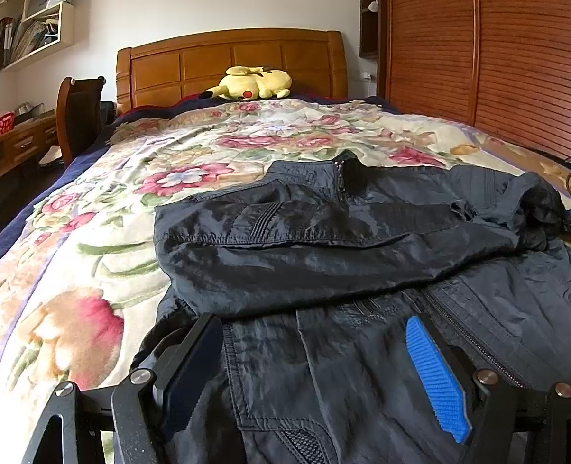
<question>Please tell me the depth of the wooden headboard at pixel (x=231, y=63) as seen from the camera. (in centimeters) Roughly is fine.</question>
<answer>The camera is 148 centimeters from the wooden headboard at pixel (x=231, y=63).</answer>
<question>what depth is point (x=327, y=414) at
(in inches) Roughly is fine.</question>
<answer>Its depth is about 6 inches.</answer>
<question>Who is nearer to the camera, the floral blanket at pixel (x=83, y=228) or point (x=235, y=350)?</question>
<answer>Going with point (x=235, y=350).</answer>
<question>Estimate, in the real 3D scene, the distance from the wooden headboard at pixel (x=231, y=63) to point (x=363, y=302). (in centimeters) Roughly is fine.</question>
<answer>approx 166 centimeters</answer>
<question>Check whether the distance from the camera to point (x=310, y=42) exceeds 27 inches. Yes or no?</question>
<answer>yes</answer>
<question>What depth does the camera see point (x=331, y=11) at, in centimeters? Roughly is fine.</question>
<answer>About 152 centimeters from the camera.</answer>
